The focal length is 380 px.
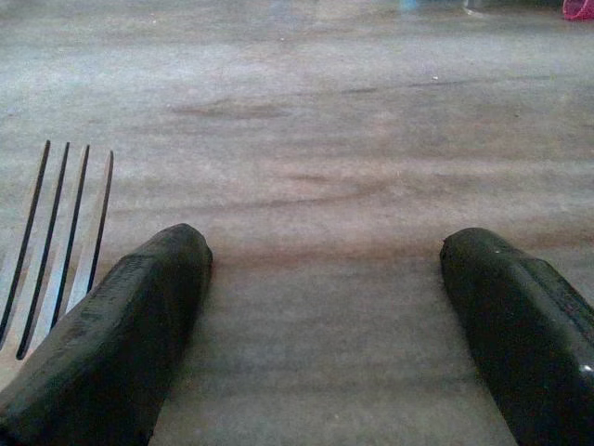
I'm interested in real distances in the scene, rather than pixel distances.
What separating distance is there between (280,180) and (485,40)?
0.144 m

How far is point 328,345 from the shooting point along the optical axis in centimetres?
8.6

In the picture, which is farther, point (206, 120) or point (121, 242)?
point (206, 120)

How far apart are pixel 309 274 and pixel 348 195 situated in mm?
31

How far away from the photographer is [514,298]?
0.069 metres

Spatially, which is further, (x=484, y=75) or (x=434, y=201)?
(x=484, y=75)

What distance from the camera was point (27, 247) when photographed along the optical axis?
0.332 ft

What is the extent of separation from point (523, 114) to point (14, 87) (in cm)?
20.5

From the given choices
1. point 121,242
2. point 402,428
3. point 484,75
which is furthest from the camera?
point 484,75

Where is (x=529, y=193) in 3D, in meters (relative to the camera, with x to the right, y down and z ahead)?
(0.074, -0.008, 0.118)

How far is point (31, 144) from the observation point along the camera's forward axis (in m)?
0.128

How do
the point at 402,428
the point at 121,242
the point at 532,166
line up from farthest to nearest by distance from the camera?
1. the point at 532,166
2. the point at 121,242
3. the point at 402,428

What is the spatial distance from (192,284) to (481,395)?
68mm

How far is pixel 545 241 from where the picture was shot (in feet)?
0.347

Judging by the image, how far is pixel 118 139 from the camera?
131 mm

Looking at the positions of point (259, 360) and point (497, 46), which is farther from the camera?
point (497, 46)

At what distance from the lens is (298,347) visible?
0.280 feet

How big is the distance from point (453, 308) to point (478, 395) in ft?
0.068

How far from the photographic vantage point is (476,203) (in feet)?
0.377

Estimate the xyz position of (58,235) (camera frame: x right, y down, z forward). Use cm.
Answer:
(-6.7, 0.5, 10.4)

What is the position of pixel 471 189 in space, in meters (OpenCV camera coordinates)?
(0.056, -0.009, 0.119)

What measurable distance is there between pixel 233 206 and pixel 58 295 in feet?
0.164

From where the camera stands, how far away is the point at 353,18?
201 millimetres
